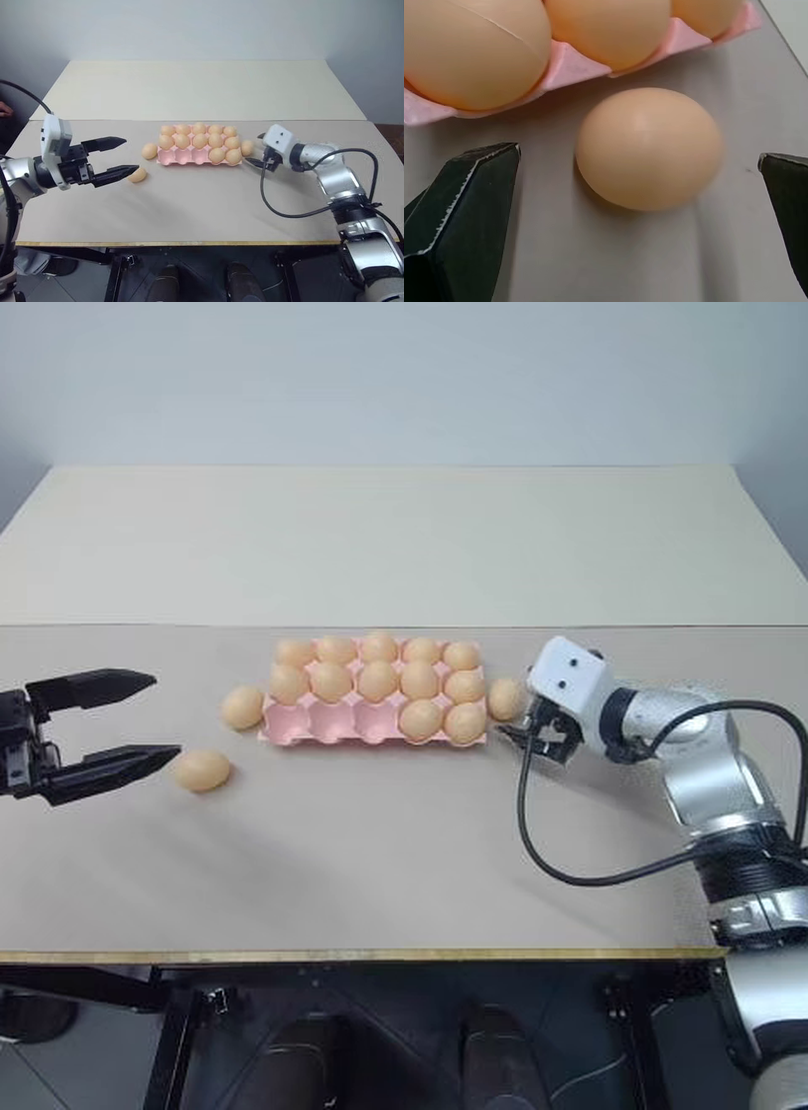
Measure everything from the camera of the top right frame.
Prompt: Does the egg at [648, 148] fit in 0.8 in of space side to side? Return a boolean.
Response: false

Prompt: Estimate how far from the lens the egg at [648, 148] is. I need it in inches. A rough figure will do.
Response: 4 in

